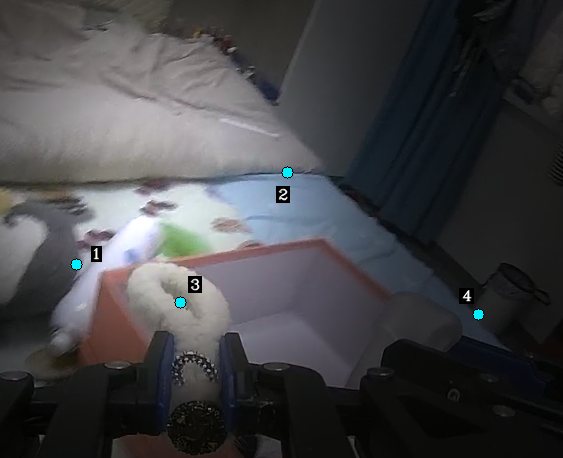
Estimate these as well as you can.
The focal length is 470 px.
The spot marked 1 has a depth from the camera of 44.7 cm.
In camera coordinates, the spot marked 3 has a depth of 17.4 cm.
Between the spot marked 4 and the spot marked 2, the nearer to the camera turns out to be the spot marked 2.
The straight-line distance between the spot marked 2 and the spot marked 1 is 68.3 cm.
